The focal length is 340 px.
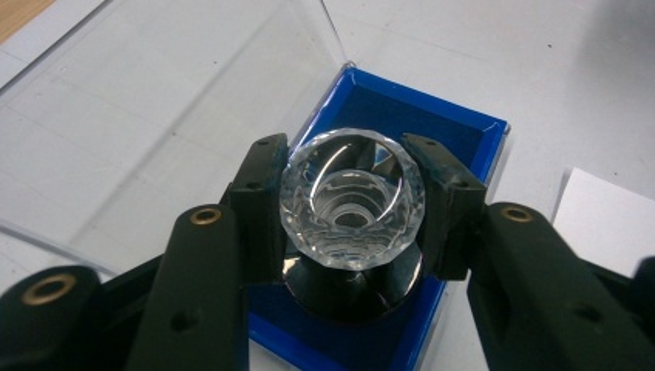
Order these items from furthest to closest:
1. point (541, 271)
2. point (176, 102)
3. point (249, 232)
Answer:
point (176, 102) > point (249, 232) > point (541, 271)

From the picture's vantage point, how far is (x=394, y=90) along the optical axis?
0.167 meters

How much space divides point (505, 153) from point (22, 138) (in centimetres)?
26.1

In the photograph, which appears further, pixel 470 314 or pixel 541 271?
pixel 470 314

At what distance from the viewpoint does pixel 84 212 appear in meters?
0.165

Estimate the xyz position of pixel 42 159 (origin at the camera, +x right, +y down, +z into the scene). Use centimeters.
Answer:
(-15.4, -1.4, 18.0)

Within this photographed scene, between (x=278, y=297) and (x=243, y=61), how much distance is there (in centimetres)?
14.4

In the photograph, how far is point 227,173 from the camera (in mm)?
169

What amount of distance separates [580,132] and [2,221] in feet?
0.957

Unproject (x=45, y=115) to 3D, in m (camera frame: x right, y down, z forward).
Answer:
(-0.164, -0.041, 0.193)

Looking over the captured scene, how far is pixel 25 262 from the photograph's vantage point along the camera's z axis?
15.5 cm

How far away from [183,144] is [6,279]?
0.322 ft

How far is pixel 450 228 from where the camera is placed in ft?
0.267

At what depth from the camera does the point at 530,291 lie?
0.056 m

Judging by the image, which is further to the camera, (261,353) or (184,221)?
(261,353)

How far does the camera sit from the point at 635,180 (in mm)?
155

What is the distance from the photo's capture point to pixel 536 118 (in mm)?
173
